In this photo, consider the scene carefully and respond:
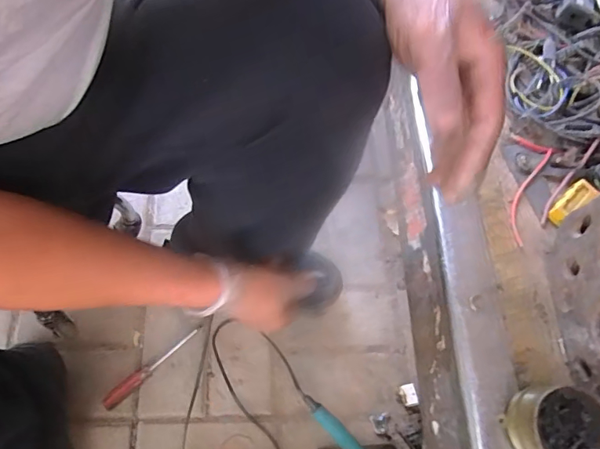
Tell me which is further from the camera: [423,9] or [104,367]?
[104,367]

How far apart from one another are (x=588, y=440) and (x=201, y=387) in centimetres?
46.1

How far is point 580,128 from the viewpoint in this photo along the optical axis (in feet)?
1.646

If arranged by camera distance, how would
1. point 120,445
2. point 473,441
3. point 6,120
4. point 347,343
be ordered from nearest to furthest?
point 6,120
point 473,441
point 120,445
point 347,343

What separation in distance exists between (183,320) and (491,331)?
434mm

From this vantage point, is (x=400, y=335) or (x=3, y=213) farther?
(x=400, y=335)

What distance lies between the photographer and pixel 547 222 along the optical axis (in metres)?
0.471

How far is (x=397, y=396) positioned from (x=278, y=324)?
313mm

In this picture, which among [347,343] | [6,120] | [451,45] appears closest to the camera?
[451,45]

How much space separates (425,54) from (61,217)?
11.29 inches

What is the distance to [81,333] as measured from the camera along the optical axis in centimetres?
64.6

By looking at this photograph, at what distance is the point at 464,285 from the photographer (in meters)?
0.432

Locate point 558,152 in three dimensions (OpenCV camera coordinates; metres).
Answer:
(0.262, -0.072, 0.502)

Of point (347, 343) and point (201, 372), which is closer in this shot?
point (201, 372)

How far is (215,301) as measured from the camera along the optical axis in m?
0.405

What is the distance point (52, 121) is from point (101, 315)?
15.08 inches

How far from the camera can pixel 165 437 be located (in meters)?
0.604

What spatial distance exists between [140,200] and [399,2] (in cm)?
57.3

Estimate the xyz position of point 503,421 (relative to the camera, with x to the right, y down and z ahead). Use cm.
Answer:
(16.4, 16.3, 38.3)

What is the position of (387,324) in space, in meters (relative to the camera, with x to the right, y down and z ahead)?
(0.136, 0.163, 0.737)

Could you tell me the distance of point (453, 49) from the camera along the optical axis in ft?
0.917

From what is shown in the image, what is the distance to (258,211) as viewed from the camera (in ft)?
1.396

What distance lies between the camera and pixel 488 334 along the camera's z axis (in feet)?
1.355
